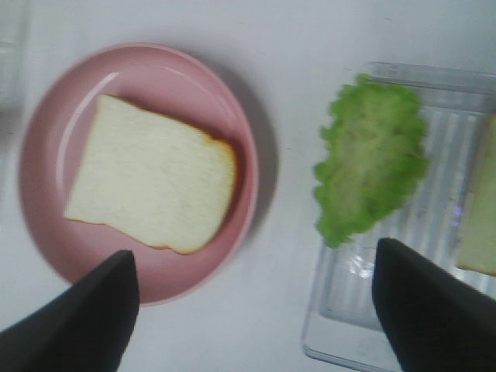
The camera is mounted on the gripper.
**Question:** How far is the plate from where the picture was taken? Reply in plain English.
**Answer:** Around 31.6 centimeters.

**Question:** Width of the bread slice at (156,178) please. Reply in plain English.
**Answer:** The bread slice at (156,178): about 12.8 centimeters.

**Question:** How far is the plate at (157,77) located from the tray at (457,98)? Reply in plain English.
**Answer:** I get 22.6 centimeters.

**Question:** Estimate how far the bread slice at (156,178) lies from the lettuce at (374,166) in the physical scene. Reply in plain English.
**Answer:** Looks like 16.3 centimeters.

